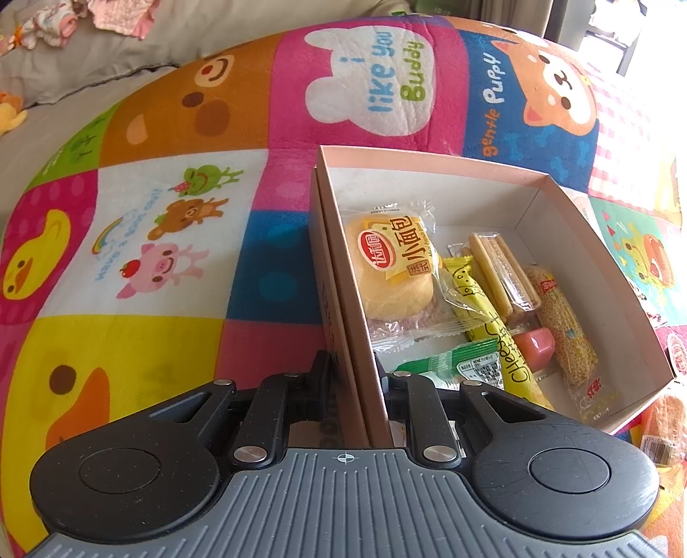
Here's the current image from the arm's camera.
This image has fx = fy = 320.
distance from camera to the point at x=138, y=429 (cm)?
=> It's 6.0 centimeters away.
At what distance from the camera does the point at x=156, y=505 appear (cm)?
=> It's 4.0 centimeters away.
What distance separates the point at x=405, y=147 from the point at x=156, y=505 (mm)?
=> About 330 millimeters, straight-line.
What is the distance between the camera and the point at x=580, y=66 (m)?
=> About 0.277 meters from the camera.
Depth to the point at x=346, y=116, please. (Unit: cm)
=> Roughly 28.3 centimeters from the viewpoint.
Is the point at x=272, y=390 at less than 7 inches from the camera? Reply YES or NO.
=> YES
